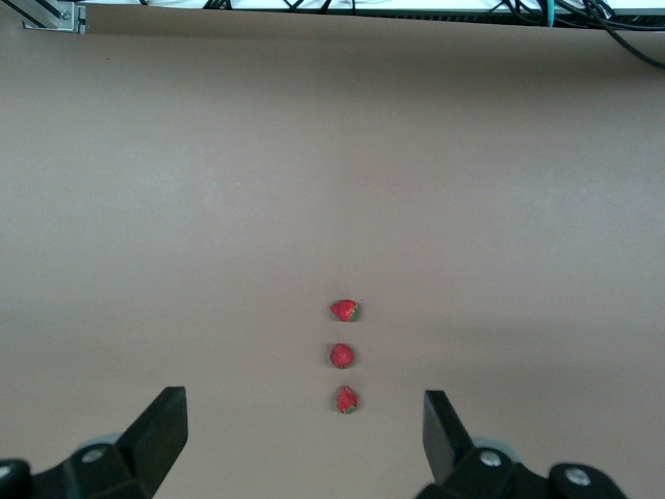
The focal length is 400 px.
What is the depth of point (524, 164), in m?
0.571
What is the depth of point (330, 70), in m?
0.574
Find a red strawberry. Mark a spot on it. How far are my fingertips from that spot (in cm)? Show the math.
Where the fingertips would meet: pixel (308, 397), depth: about 16.4 cm
Red strawberry: pixel (345, 309), depth: about 55.9 cm
Ahead = object depth - fingertip depth = 55.9 - 16.4 = 39.5 cm
Right of the fingertips: about 2.5 cm
Down from the fingertips: about 2.1 cm
Distance = sqrt(ahead^2 + right^2 + down^2) = sqrt(39.5^2 + 2.5^2 + 2.1^2) = 39.6 cm
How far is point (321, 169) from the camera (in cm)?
57.7
